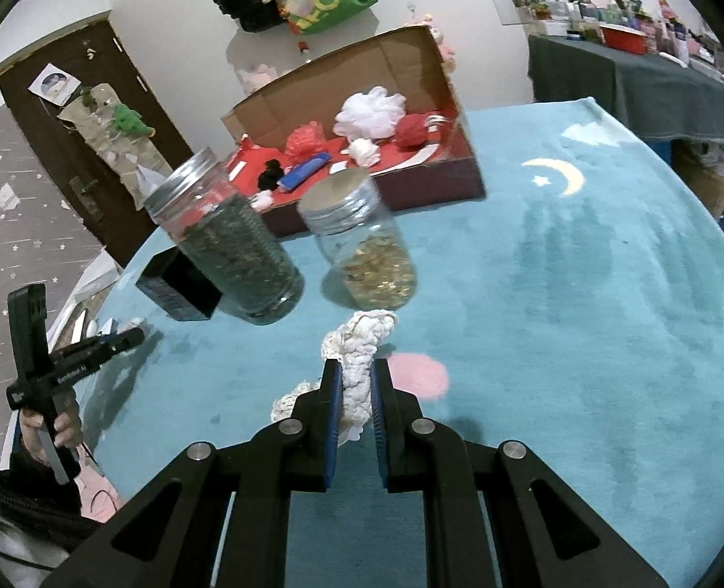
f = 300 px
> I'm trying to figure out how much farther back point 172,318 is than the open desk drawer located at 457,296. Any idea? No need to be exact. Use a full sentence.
I can't find the open desk drawer in this picture.
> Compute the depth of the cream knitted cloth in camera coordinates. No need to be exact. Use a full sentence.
The photo places the cream knitted cloth at a depth of 5 inches.
